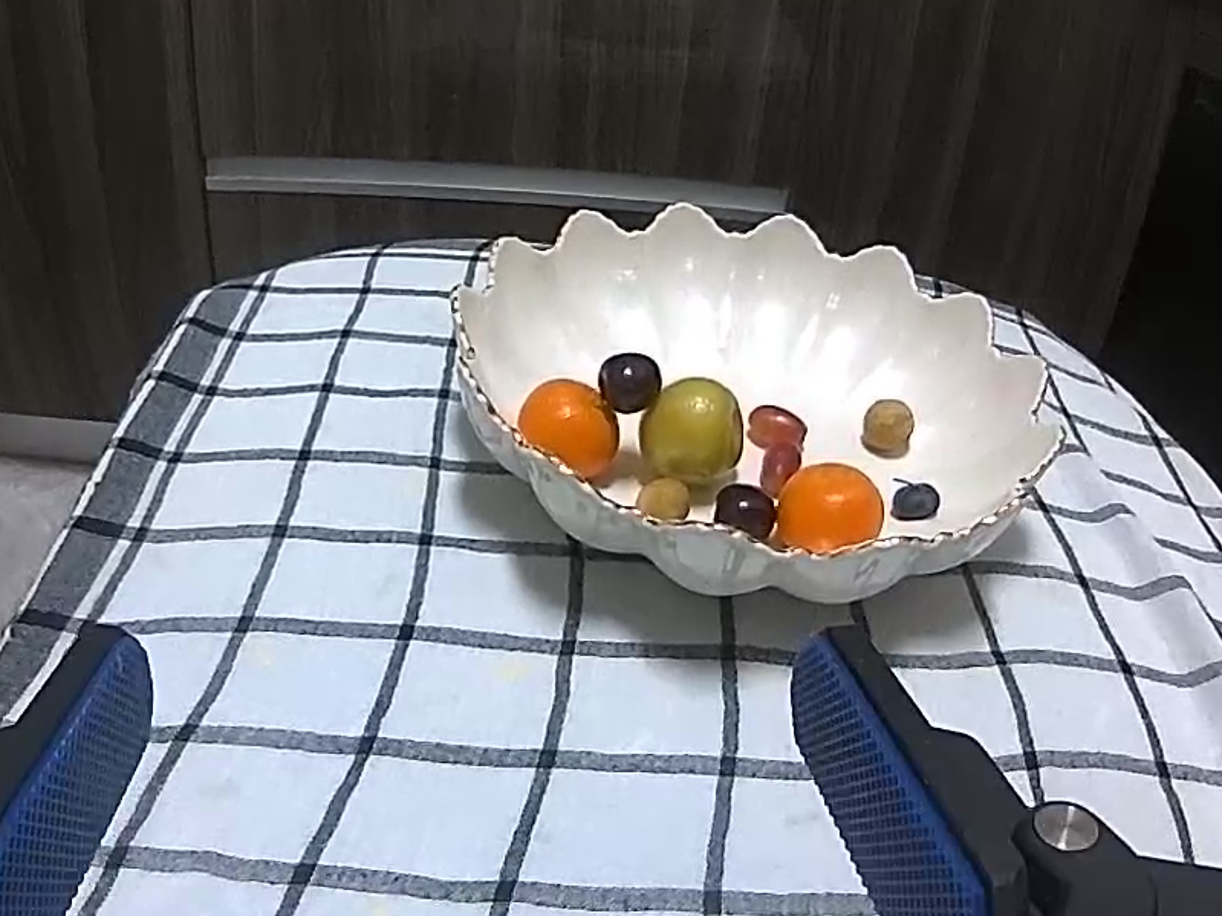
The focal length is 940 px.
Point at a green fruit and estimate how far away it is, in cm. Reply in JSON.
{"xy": [690, 438], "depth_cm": 38.9}
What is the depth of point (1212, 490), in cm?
39.4
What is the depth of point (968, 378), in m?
0.431
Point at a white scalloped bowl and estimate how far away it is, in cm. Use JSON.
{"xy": [783, 320], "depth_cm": 50.9}
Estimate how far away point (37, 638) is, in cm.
32.0
